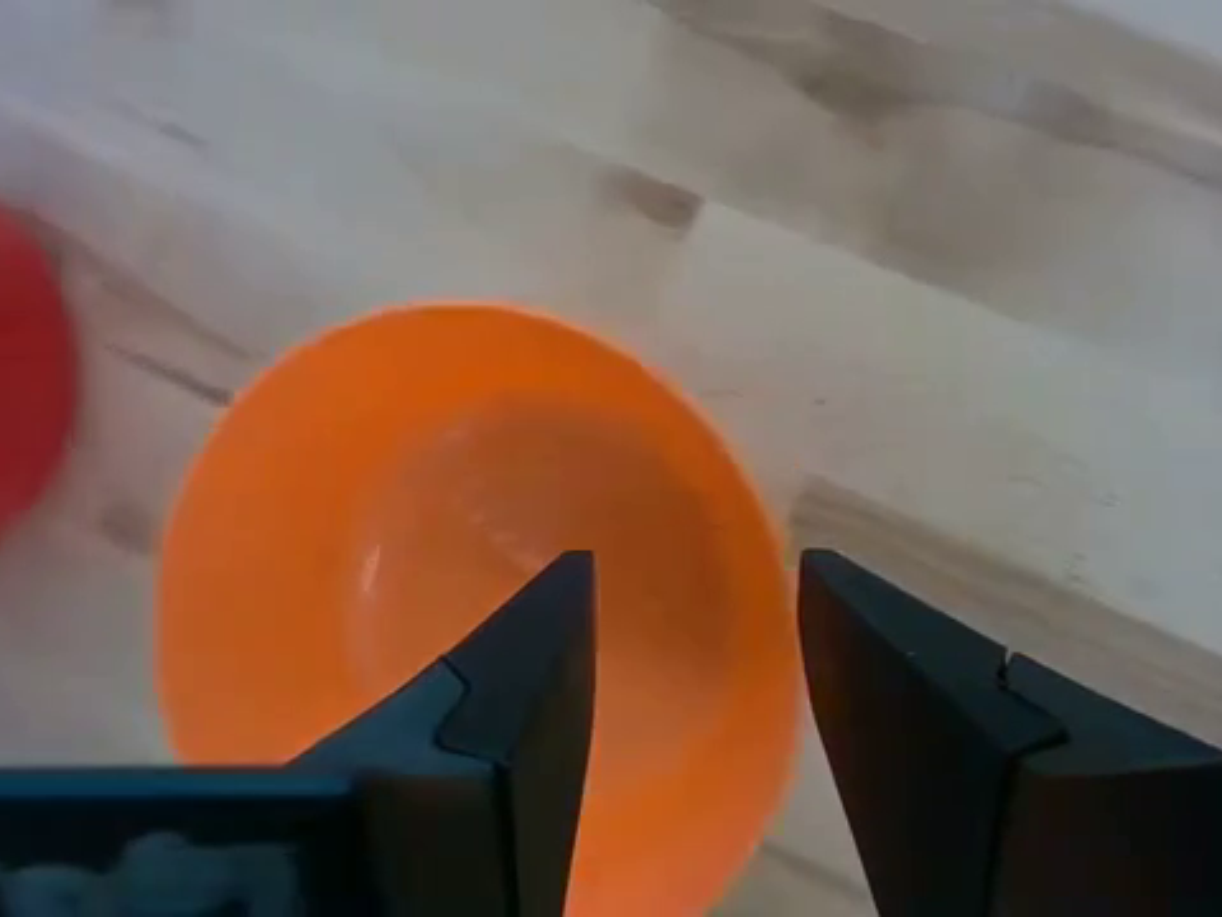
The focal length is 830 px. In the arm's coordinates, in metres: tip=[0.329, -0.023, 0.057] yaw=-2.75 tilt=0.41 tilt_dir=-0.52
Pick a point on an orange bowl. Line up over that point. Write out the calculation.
Orange bowl: pixel (456, 444)
Where the gripper would land: (771, 530)
Gap right in the picture ≈ -0.069 m
Gap up in the picture ≈ 0.017 m
Picture right, in the arm's axes = (cos(yaw), sin(yaw)) = (cos(-2.75), sin(-2.75)) = (-0.924, -0.382)
Picture up, in the arm's axes = (-sin(yaw), cos(yaw)) = (0.382, -0.924)
Move = gap right * picture right + gap up * picture up = -0.069 * (-0.924, -0.382) + 0.017 * (0.382, -0.924) = (0.070, 0.011) m
New position = tip + move = (0.329, -0.023) + (0.070, 0.011) = (0.399, -0.012) m
Length of the move = sqrt(0.070^2 + 0.011^2) = 0.071 m
Lined up before the move (within 0.02 m)? 0.071 >= 0.02, so no
